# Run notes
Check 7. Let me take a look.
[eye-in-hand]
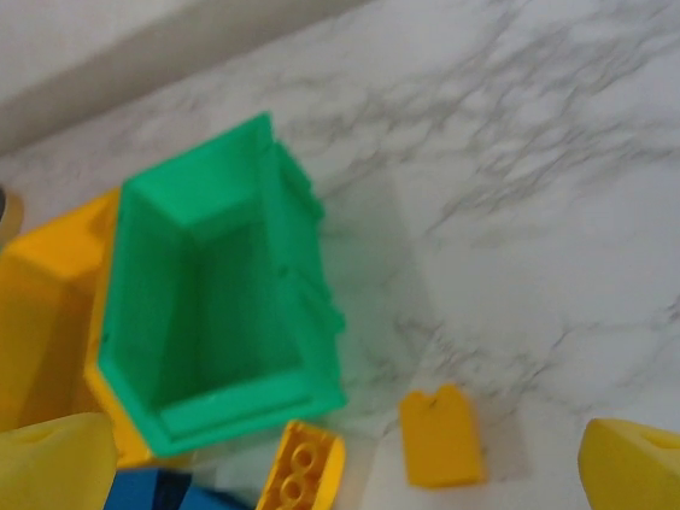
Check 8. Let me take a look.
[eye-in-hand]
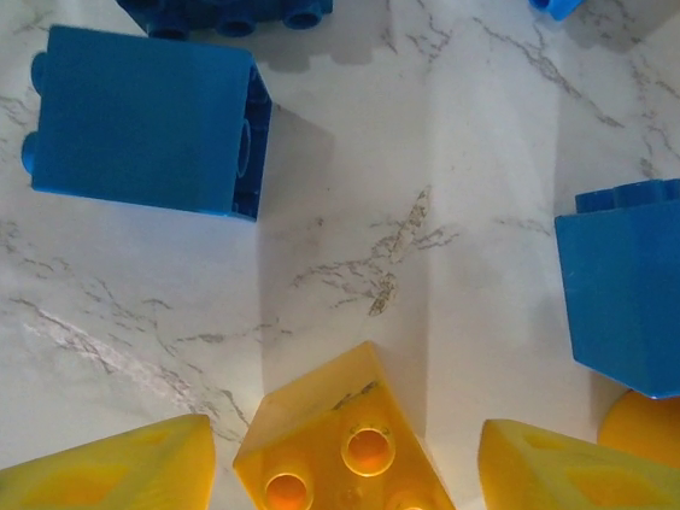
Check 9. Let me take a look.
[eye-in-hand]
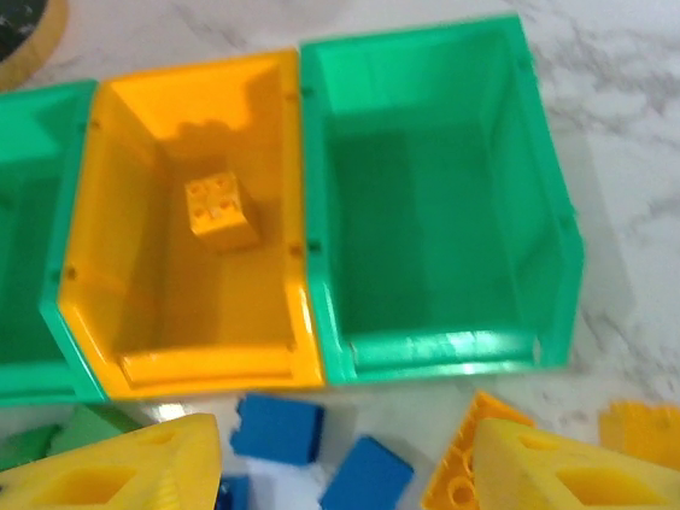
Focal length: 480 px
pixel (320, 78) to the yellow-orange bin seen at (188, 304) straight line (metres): 0.16
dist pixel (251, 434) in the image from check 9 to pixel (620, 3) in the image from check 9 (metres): 0.38
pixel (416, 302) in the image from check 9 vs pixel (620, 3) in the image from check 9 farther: pixel (620, 3) in the image from check 9
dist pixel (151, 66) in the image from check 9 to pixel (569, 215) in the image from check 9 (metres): 0.34
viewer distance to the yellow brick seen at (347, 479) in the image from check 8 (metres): 0.08
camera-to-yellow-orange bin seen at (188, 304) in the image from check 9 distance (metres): 0.30
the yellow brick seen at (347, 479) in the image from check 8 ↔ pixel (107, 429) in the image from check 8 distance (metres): 0.07
